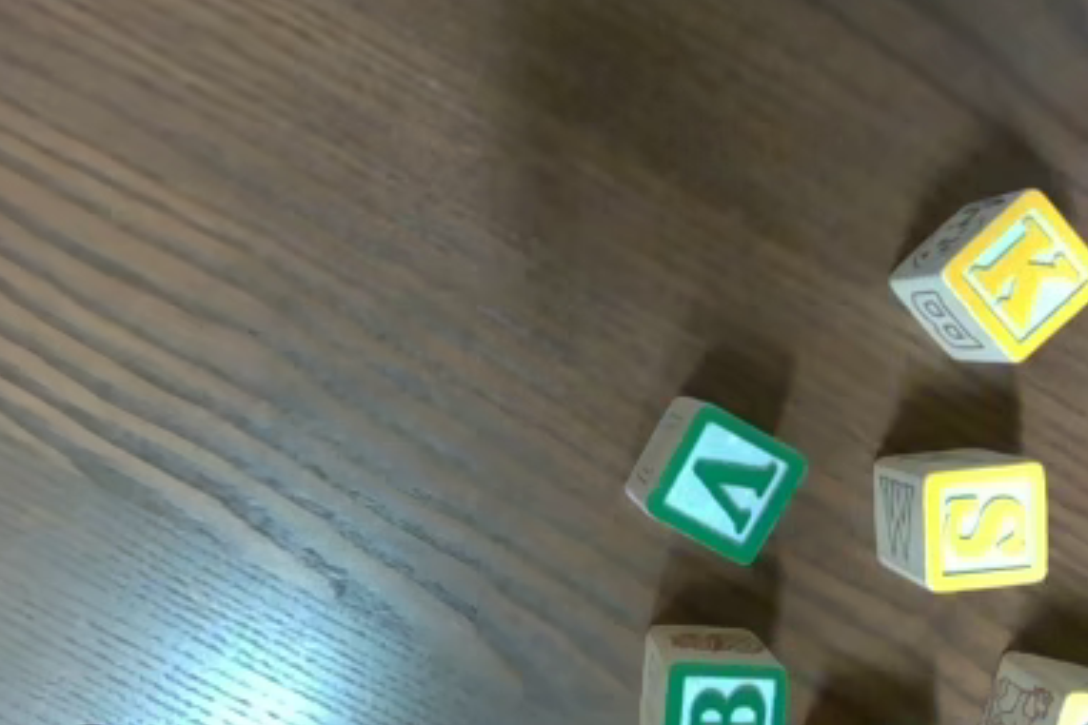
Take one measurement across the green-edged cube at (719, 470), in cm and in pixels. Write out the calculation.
True size ≈ 3.0 cm
Opposite edges: (685, 532), (747, 423)
Apparent size = √((747 − 685)² + (532 − 423)²) = 125 px
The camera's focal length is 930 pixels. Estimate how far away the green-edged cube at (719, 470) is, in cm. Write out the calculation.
Depth = focal length × true size / apparent size = 930 × 3.0 / 125 = 22.3 cm
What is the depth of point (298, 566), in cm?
25.6
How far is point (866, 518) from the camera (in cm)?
25.5
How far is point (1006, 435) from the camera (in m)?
0.252
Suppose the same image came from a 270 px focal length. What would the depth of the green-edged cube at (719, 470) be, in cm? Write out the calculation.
Depth = focal length × true size / apparent size = 270 × 3.0 / 125 = 6.5 cm
